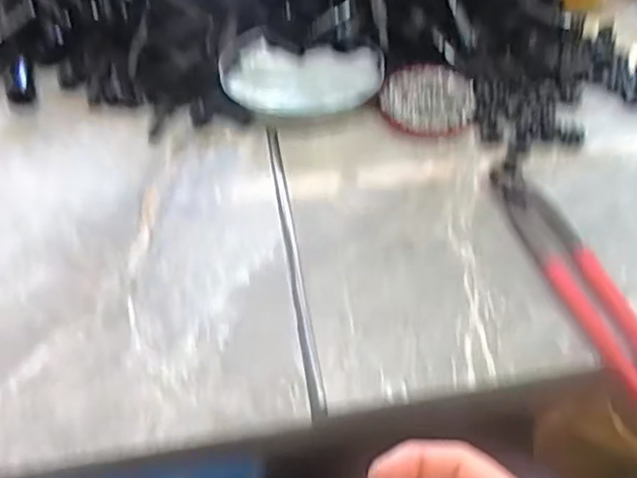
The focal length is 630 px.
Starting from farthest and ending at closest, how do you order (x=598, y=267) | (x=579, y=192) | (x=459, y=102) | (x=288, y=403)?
(x=459, y=102) > (x=579, y=192) > (x=598, y=267) > (x=288, y=403)

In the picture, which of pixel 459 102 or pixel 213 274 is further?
pixel 459 102

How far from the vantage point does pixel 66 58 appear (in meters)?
0.556

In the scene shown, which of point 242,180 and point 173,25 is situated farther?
point 173,25

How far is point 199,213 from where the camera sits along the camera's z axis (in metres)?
0.471

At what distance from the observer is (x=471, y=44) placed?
1.845ft

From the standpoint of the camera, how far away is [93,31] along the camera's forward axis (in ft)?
1.837

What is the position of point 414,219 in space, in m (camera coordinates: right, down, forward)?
(0.071, -0.014, 0.463)

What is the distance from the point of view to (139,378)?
15.40 inches

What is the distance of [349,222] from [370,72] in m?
0.153

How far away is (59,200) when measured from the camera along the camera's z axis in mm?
480

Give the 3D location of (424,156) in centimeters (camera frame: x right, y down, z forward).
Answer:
(8.6, -6.7, 50.6)

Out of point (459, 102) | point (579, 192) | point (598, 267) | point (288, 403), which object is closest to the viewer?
point (288, 403)

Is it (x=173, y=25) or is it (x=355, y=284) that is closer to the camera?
(x=355, y=284)

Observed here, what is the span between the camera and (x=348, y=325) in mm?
412

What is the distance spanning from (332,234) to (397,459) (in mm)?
205

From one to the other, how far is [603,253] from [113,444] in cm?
34.6

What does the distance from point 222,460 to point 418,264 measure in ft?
2.468

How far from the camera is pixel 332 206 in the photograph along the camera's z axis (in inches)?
18.64

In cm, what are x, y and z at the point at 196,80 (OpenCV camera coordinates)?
(-10.3, -13.4, 53.4)

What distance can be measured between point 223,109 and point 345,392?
26.2 centimetres

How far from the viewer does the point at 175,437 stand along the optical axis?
1.217 feet

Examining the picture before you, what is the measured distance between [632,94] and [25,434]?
0.525m
